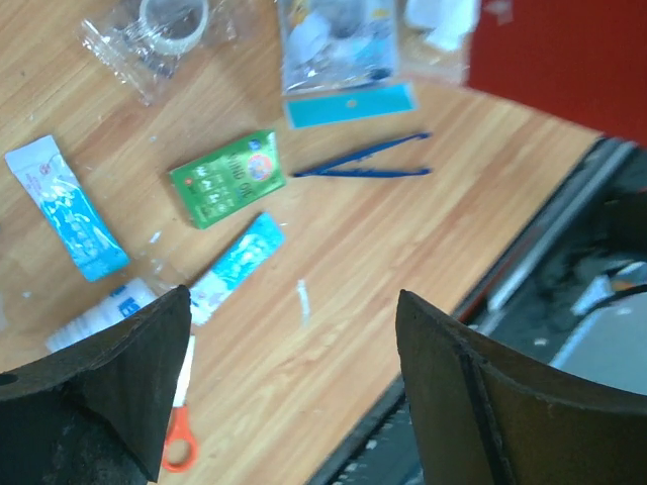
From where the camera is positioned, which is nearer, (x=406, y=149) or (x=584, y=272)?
(x=406, y=149)

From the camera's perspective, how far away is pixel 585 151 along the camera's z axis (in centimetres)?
40.7

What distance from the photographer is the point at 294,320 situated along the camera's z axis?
29.5cm

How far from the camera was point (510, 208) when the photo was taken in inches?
14.75

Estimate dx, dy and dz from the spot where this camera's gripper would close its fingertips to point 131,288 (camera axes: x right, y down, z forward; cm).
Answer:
(-8.7, 0.5, 6.9)

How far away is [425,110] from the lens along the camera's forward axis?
313 millimetres

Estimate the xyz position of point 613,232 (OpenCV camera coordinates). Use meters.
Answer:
(0.262, -0.009, 0.411)

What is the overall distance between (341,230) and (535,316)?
9.09 inches

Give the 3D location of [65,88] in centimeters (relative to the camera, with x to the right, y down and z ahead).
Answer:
(-12.7, -7.6, 20.6)

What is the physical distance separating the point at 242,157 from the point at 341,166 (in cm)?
7.5

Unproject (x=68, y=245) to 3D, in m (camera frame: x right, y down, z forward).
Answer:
(-0.132, 0.001, 0.217)

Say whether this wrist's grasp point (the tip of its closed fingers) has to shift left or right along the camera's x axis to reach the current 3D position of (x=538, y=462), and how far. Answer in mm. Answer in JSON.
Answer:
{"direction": "right", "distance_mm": 42}

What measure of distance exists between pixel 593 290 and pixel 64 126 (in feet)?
1.566

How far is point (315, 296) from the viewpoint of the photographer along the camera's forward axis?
0.299 m

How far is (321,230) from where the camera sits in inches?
11.48

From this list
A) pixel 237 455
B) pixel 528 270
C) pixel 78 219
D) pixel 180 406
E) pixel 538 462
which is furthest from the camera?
pixel 528 270

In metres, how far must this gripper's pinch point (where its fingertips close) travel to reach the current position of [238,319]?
0.136

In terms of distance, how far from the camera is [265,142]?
24.4 centimetres

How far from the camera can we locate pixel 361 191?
300mm

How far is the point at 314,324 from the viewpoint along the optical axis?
11.92 inches

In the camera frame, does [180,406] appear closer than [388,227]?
Yes

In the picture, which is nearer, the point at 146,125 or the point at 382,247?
the point at 146,125

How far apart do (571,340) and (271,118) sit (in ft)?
1.250

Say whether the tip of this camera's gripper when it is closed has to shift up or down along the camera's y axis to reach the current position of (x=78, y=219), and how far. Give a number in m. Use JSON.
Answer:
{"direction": "up", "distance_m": 0.030}

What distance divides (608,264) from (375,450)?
0.295 meters

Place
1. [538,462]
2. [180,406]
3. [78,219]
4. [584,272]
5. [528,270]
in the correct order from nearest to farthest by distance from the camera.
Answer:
[538,462] → [78,219] → [180,406] → [528,270] → [584,272]

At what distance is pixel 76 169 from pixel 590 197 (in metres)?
0.421
